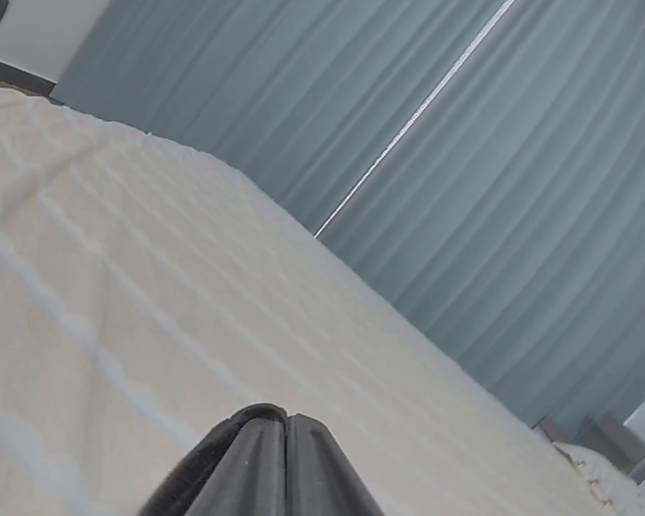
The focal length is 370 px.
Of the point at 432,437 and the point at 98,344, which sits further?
the point at 432,437

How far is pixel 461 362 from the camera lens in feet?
4.912

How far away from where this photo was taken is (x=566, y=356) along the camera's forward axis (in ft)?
4.792

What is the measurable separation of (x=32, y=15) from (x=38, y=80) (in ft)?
1.265

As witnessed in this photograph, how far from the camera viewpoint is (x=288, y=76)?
1.444 metres

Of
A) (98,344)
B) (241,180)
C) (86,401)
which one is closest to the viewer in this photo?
(86,401)

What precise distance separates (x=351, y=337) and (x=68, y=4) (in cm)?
202.1

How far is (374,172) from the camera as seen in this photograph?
1.438 metres

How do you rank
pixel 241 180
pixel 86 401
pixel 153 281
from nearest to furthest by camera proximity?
pixel 86 401
pixel 153 281
pixel 241 180

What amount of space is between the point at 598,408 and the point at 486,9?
6.200ft

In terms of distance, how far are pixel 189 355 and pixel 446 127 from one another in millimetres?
1405

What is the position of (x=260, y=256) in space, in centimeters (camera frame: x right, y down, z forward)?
(-9.8, -0.2, 57.7)

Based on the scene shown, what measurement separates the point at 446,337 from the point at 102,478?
1503mm

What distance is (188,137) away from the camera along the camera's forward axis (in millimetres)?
1534

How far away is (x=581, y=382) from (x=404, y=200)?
1192 millimetres

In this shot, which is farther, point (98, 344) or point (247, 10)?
point (247, 10)

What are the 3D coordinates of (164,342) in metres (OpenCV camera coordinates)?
(-0.112, 0.061, 0.244)

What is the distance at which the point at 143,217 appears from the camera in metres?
0.372

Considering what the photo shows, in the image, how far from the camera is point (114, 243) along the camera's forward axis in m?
0.291

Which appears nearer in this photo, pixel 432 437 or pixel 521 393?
pixel 432 437

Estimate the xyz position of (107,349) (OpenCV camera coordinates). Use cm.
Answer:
(-12.9, 5.7, 19.7)

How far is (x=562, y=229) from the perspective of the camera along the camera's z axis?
1380mm

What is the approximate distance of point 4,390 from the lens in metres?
0.125
